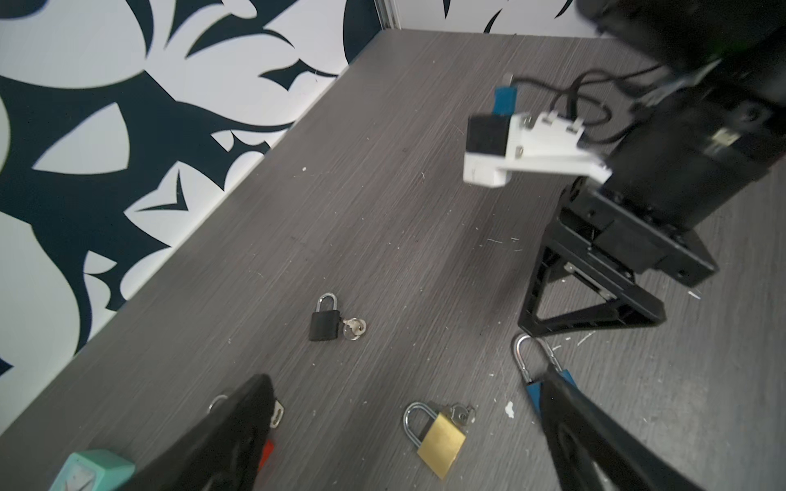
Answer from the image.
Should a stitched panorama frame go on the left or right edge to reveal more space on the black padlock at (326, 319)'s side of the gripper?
Left

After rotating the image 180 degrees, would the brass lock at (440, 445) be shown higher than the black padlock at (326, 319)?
Yes

